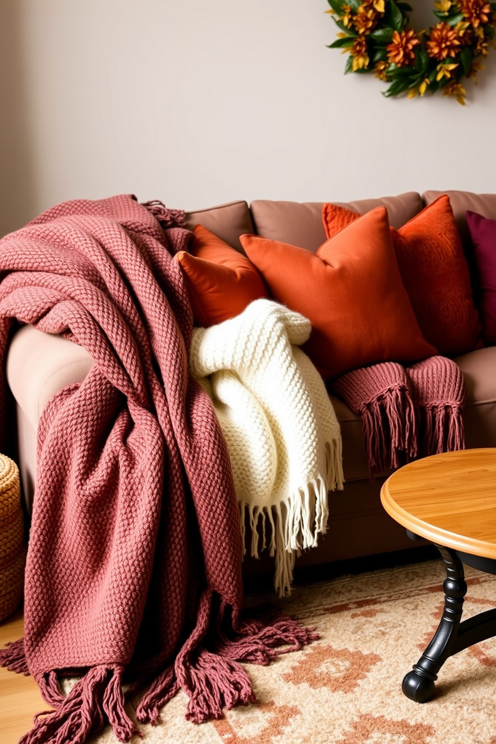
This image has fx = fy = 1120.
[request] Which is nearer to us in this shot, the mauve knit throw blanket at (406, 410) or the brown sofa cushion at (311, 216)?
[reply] That's the mauve knit throw blanket.
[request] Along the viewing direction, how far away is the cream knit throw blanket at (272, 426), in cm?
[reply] Close to 289.4 cm.
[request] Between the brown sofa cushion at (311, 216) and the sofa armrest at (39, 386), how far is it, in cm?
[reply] Just about 130.6 cm.
